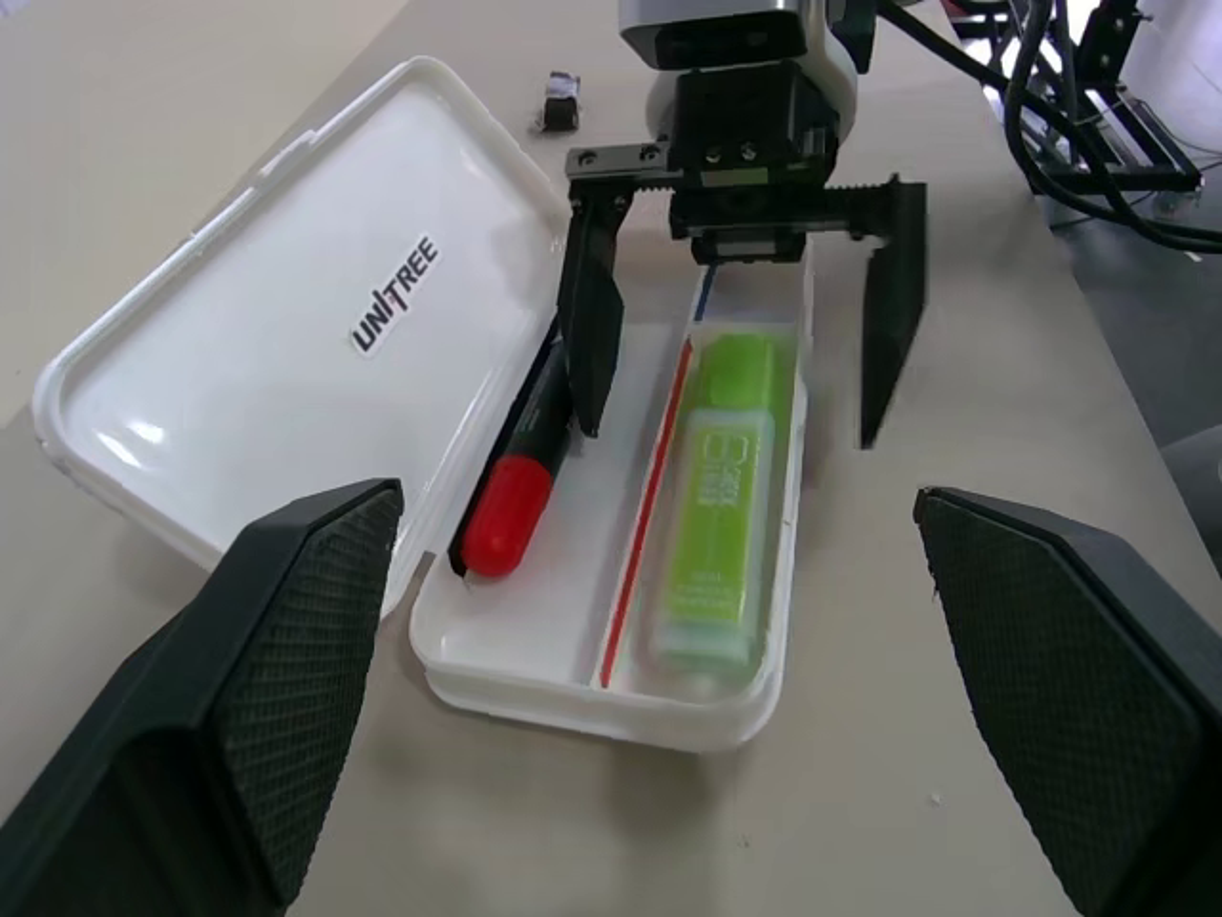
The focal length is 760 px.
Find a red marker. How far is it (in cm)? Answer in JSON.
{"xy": [516, 495], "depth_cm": 20.5}
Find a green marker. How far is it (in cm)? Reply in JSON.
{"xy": [707, 625], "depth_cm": 17.8}
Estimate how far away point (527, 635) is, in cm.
19.3
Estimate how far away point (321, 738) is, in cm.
7.4
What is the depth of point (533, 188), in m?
0.290
